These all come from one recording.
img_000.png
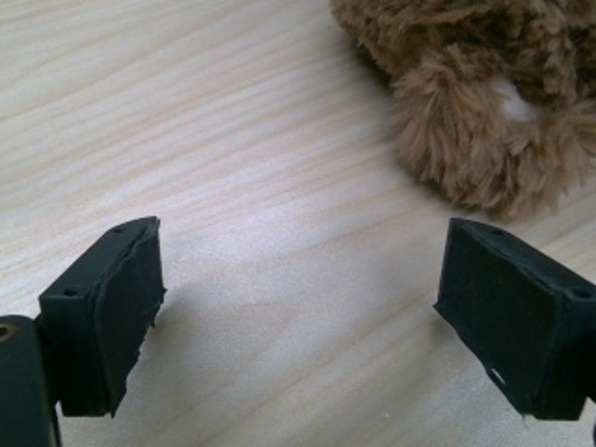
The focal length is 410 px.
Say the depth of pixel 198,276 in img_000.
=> 11.0 cm.
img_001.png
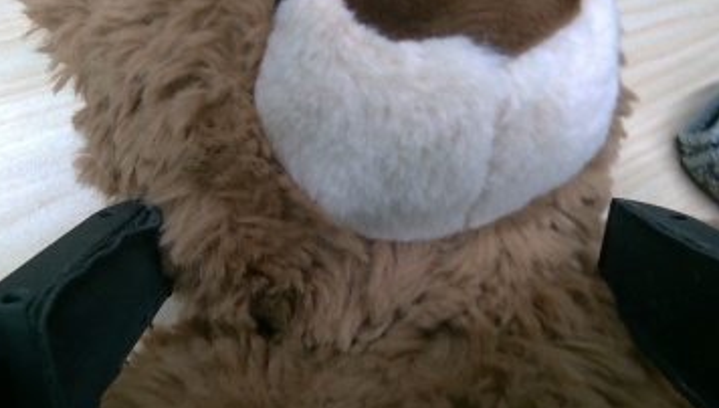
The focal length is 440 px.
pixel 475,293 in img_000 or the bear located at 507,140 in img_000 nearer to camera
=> Pixel 475,293 in img_000.
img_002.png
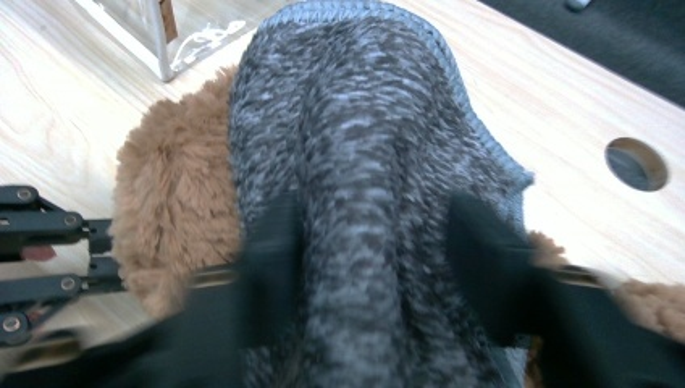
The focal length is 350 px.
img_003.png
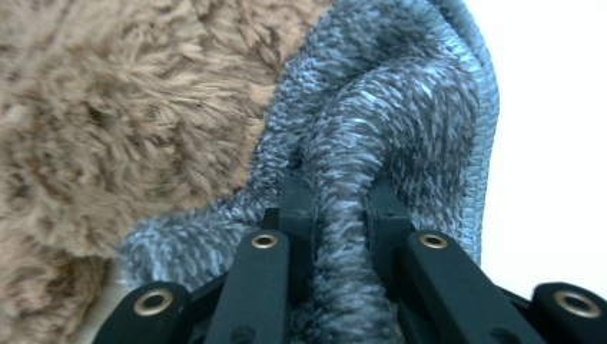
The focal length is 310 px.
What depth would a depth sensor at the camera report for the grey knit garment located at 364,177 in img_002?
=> 8.7 cm.
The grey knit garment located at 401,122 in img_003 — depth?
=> 9.1 cm.
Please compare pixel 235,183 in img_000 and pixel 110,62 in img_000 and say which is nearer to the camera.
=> Pixel 235,183 in img_000.
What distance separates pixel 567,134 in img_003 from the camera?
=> 19.1 cm.
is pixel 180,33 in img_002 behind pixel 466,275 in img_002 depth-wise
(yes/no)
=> Yes.
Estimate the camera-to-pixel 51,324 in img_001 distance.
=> 5.9 cm.
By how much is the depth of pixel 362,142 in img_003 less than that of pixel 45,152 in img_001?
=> 6.6 cm.
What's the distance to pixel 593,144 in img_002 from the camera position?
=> 28.7 cm.
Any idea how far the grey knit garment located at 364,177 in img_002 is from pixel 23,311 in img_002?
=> 17.3 cm.
